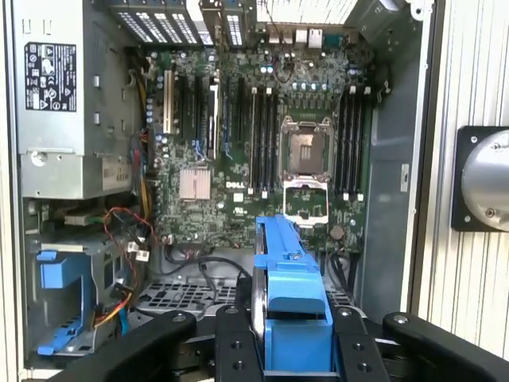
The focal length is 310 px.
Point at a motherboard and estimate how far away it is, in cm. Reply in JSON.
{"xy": [258, 130], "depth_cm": 44.6}
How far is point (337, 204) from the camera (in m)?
0.459
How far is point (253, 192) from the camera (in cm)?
45.6
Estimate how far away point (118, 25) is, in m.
0.362
